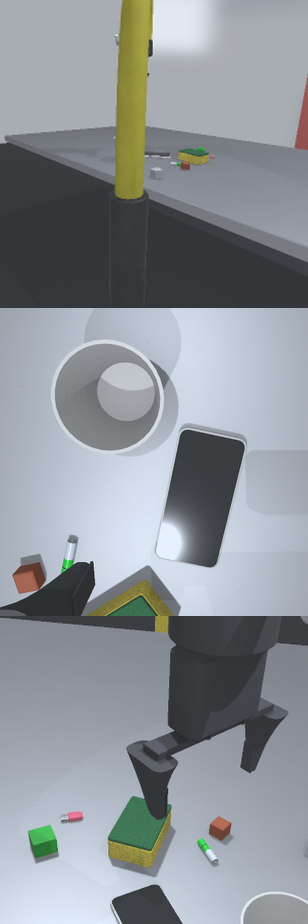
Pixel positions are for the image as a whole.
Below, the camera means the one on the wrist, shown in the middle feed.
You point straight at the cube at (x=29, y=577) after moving 7 inches left and 5 inches down.
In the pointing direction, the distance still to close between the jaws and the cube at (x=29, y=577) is 9 inches.
